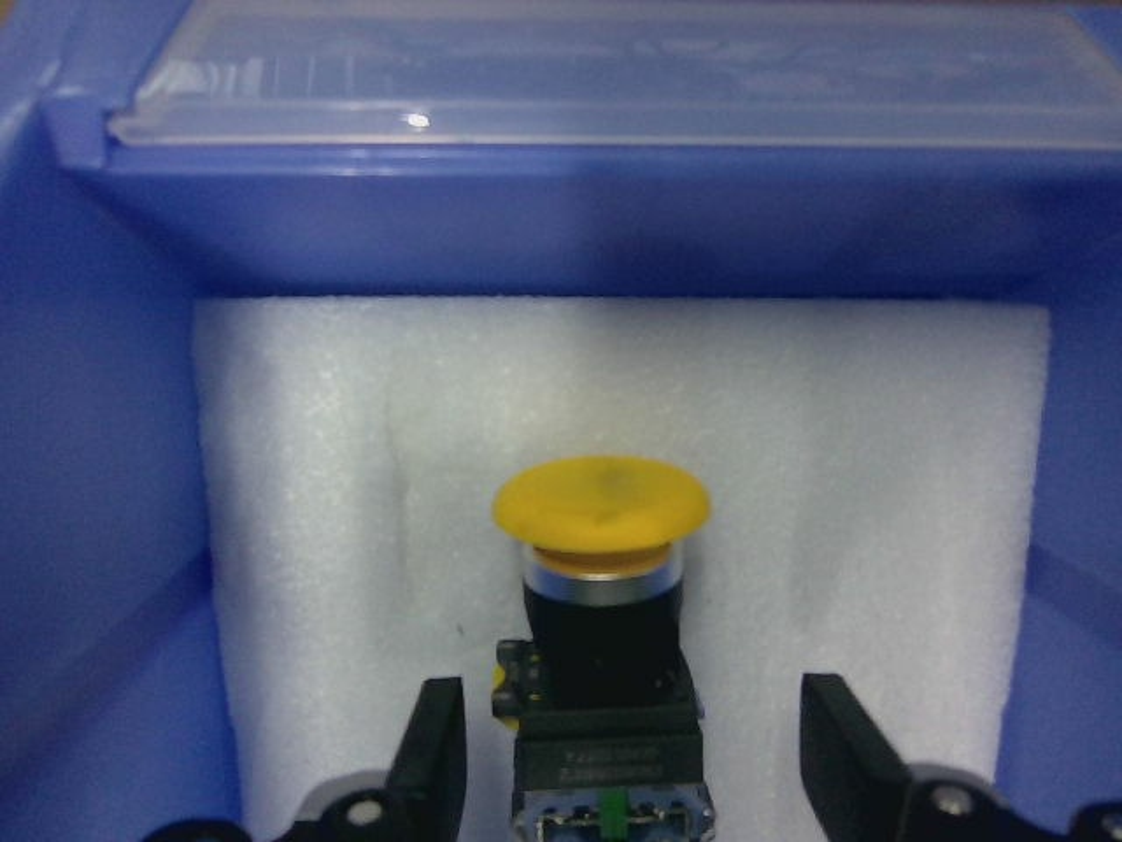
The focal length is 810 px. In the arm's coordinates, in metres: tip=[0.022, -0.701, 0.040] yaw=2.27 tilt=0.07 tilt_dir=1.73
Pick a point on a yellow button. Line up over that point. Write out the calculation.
Yellow button: at (586, 504)
Going straight down, the gripper lands at: (628, 715)
Error right in the picture ≈ -0.008 m
Error up in the picture ≈ 0.046 m
Picture right, in the arm's axes = (cos(yaw), sin(yaw)) = (cos(2.27), sin(2.27)) = (-0.644, 0.765)
Picture up, in the arm's axes = (-sin(yaw), cos(yaw)) = (-0.765, -0.644)
Move = error right * picture right + error up * picture up = -0.008 * (-0.644, 0.765) + 0.046 * (-0.765, -0.644) = (-0.030, -0.036) m
Target = tip + move = (0.022, -0.701) + (-0.030, -0.036) = (-0.008, -0.737) m
Distance to move = sqrt((-0.030)^2 + (-0.036)^2) = 0.047 m
Already lined up (within 0.02 m)? 0.047 >= 0.02, so no
